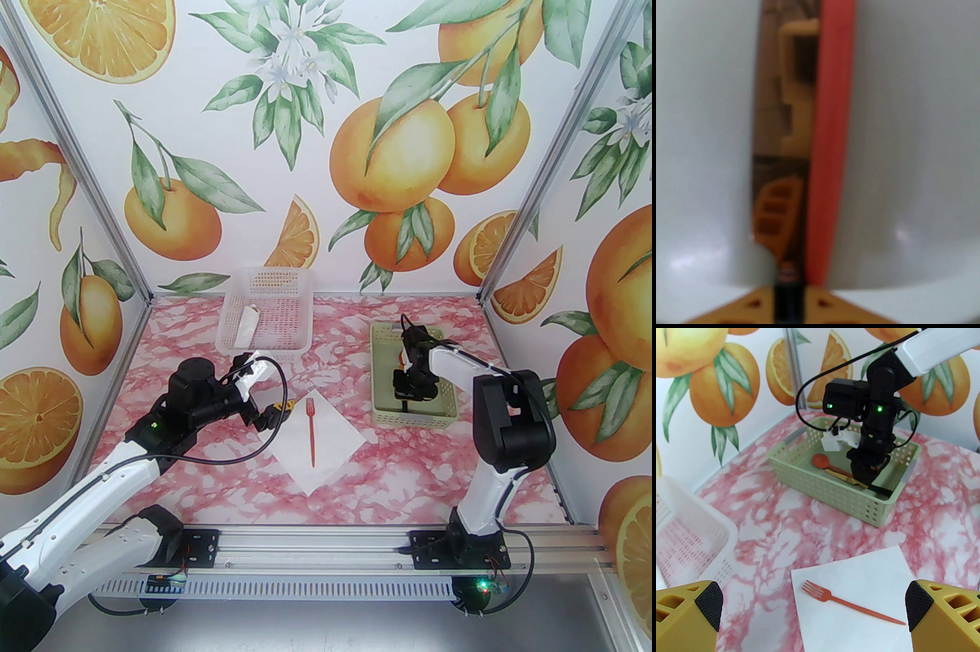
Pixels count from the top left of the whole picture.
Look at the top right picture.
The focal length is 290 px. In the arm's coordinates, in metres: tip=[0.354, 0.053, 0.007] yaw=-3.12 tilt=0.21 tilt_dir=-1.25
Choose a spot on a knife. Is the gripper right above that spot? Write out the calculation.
Knife: at (785, 101)
Where the gripper would land: (798, 303)
Gap right in the image ≈ -0.004 m
Gap up in the image ≈ 0.066 m
Image right, in the arm's axes = (cos(yaw), sin(yaw)) = (cos(-3.12), sin(-3.12)) = (-1.000, -0.022)
Image up, in the arm's axes = (-sin(yaw), cos(yaw)) = (0.022, -1.000)
Move = gap right × image right + gap up × image up = -0.004 × (-1.000, -0.022) + 0.066 × (0.022, -1.000) = (0.005, -0.066) m
New position = tip + move = (0.354, 0.053) + (0.005, -0.066) = (0.359, -0.013) m
Length of the move = √(0.005² + (-0.066)²) = 0.066 m
Lined up (within 0.02 m)? 0.066 ≥ 0.02, so no
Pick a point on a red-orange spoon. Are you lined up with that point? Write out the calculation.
Red-orange spoon: at (833, 123)
Where the gripper would land: (798, 303)
Gap right in the image ≈ 0.008 m
Gap up in the image ≈ 0.061 m
Image right, in the arm's axes = (cos(yaw), sin(yaw)) = (cos(-3.12), sin(-3.12)) = (-1.000, -0.022)
Image up, in the arm's axes = (-sin(yaw), cos(yaw)) = (0.022, -1.000)
Move = gap right × image right + gap up × image up = 0.008 × (-1.000, -0.022) + 0.061 × (0.022, -1.000) = (-0.007, -0.061) m
New position = tip + move = (0.354, 0.053) + (-0.007, -0.061) = (0.347, -0.008) m
Length of the move = √((-0.007)² + (-0.061)²) = 0.061 m
Lined up (within 0.02 m)? 0.061 ≥ 0.02, so no
